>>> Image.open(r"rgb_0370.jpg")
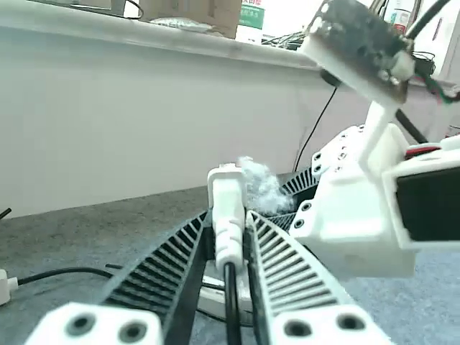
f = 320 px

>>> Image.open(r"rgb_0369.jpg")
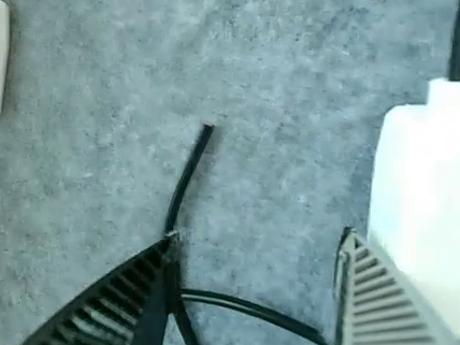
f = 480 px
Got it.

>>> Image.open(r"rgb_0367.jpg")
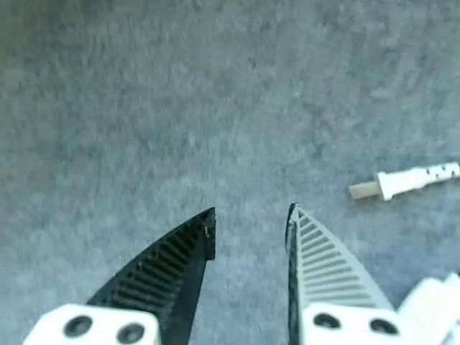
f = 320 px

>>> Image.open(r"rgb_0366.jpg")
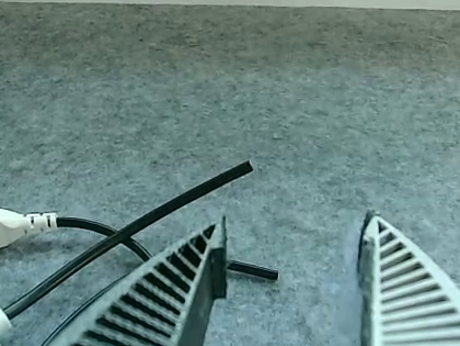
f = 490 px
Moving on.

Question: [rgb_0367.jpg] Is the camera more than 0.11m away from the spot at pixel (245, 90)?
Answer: yes

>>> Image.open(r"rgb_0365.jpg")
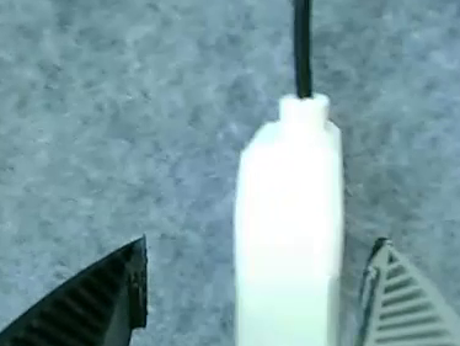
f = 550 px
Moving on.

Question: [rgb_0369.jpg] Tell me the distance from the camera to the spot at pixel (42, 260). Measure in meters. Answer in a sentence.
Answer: The spot at pixel (42, 260) appears at a camera distance of 0.227m.

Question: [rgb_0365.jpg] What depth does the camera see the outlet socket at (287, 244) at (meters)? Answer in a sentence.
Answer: Measured from the camera, the outlet socket at (287, 244) is 0.120m away.

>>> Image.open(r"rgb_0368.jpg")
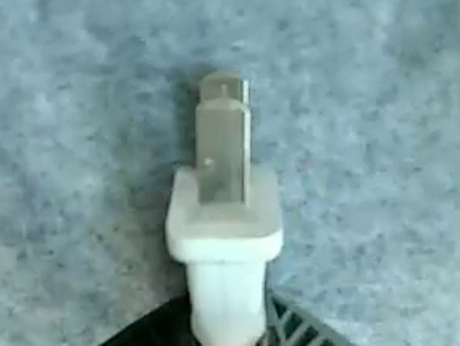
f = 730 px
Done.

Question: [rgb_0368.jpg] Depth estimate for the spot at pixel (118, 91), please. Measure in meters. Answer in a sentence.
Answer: The camera sees the spot at pixel (118, 91) at a depth of 0.117m.

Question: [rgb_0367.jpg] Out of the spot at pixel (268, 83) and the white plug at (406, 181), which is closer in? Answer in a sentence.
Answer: Looking at the spot at pixel (268, 83) and the white plug at (406, 181), what sits nearer the lens is the white plug at (406, 181).

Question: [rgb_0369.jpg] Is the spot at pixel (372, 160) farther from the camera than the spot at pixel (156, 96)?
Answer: no

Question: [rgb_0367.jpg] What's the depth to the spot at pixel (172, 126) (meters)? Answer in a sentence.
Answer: The distance from the camera to the spot at pixel (172, 126) is 0.214m.

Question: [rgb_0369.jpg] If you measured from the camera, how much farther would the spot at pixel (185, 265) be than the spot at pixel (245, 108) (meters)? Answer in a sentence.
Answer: Relative to the spot at pixel (245, 108), the spot at pixel (185, 265) is further back by 0.025m.

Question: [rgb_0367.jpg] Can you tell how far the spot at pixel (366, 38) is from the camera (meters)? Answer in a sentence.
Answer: The estimated depth of the spot at pixel (366, 38) from the camera is 0.178m.

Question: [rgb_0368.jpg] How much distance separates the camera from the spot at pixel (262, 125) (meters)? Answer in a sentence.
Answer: The distance from the camera to the spot at pixel (262, 125) is 0.119m.

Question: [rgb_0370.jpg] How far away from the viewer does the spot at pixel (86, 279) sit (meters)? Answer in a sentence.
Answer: The depth of the spot at pixel (86, 279) is 0.362m.

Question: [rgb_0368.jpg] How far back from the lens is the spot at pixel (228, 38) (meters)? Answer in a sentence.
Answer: The spot at pixel (228, 38) sits 0.114m from the camera.

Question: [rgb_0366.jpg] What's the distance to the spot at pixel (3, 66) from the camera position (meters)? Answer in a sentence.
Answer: The distance from the camera to the spot at pixel (3, 66) is 0.355m.

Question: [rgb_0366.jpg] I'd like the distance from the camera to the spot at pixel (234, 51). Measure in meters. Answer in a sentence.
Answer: Relative to the camera, the spot at pixel (234, 51) sits at a depth of 0.388m.

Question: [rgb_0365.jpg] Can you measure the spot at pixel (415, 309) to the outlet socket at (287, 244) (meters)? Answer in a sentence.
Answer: A string stretched from the spot at pixel (415, 309) to the outlet socket at (287, 244) would measure 0.028m.

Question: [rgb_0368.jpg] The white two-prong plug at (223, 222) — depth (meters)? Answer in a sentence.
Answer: From the look of it, the white two-prong plug at (223, 222) is 0.107m from the camera.

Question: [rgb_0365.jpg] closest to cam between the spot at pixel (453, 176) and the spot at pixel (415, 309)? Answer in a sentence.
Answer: Of the spot at pixel (415, 309) and the spot at pixel (453, 176), the one nearer the lens is the spot at pixel (415, 309).

